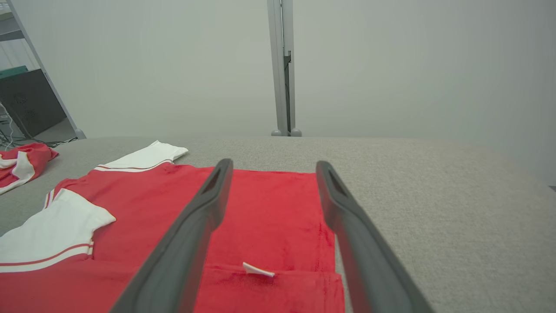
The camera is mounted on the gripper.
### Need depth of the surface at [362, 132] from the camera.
Depth: 72.1 cm.

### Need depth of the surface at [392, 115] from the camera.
Depth: 66.9 cm.

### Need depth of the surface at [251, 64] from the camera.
Depth: 66.6 cm.

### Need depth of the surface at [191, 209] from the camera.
Depth: 7.4 cm.

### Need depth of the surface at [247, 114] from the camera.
Depth: 75.8 cm.

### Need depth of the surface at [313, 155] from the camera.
Depth: 37.8 cm.

